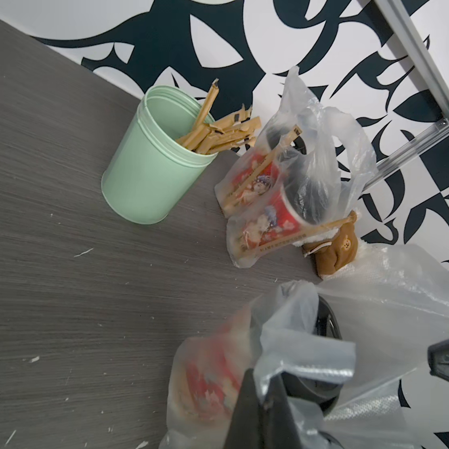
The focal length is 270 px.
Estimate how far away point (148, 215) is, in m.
0.389
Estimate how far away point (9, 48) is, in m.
0.392
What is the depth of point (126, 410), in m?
0.286
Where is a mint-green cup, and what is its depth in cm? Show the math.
Pixel: (153, 170)
Edge pixels: (131, 221), (193, 98)
Size in pixels = √((193 - 131)² + (221 - 98)²) = 138 px
True size ≈ 18.1 cm
Distance from the camera = focal length × true size / size in pixels = 270 × 18.1 / 138 = 35.4 cm
